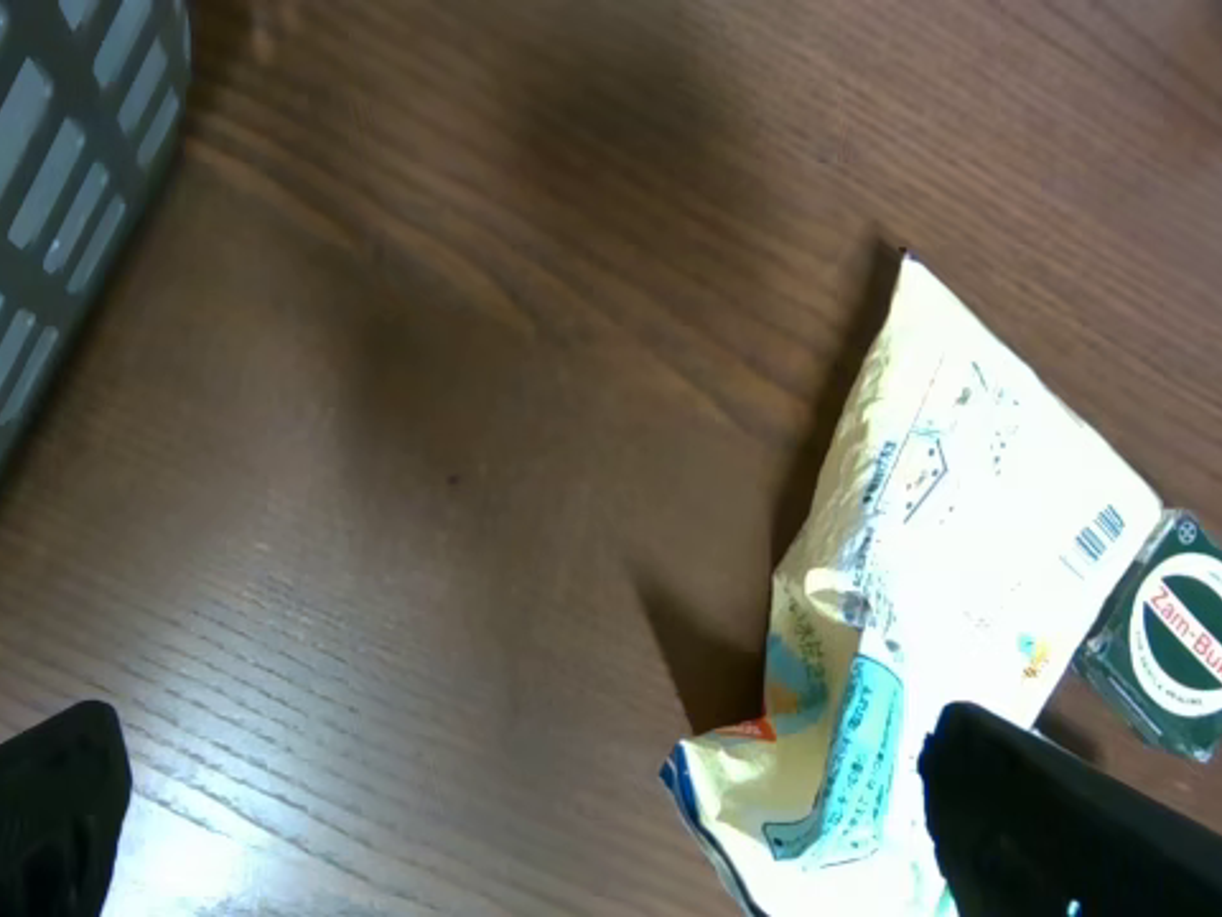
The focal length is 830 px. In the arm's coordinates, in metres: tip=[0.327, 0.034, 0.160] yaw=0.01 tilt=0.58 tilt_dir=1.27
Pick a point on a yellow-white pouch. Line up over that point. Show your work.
Yellow-white pouch: at (983, 510)
Spot straight below the gripper: (409, 613)
Error right in the picture ≈ 0.168 m
Error up in the picture ≈ 0.033 m
Picture right, in the arm's axes = (cos(yaw), sin(yaw)) = (cos(0.01), sin(0.01)) = (1.000, 0.010)
Picture up, in the arm's axes = (-sin(yaw), cos(yaw)) = (-0.010, 1.000)
Move = error right × picture right + error up × picture up = 0.168 × (1.000, 0.010) + 0.033 × (-0.010, 1.000) = (0.168, 0.035) m
Target = tip + move = (0.327, 0.034) + (0.168, 0.035) = (0.495, 0.069) m
Length of the move = √(0.168² + 0.035²) = 0.172 m
Lined up to begin with (within 0.02 m)? 0.172 ≥ 0.02, so no
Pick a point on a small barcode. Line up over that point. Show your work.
Small barcode: at (1098, 536)
Spot straight below the gripper: (409, 613)
Error right in the picture ≈ 0.216 m
Error up in the picture ≈ 0.026 m
Picture right, in the arm's axes = (cos(yaw), sin(yaw)) = (cos(0.01), sin(0.01)) = (1.000, 0.010)
Picture up, in the arm's axes = (-sin(yaw), cos(yaw)) = (-0.010, 1.000)
Move = error right × picture right + error up × picture up = 0.216 × (1.000, 0.010) + 0.026 × (-0.010, 1.000) = (0.216, 0.028) m
Target = tip + move = (0.327, 0.034) + (0.216, 0.028) = (0.543, 0.062) m
Length of the move = √(0.216² + 0.028²) = 0.218 m
Lined up to begin with (within 0.02 m)? 0.218 ≥ 0.02, so no
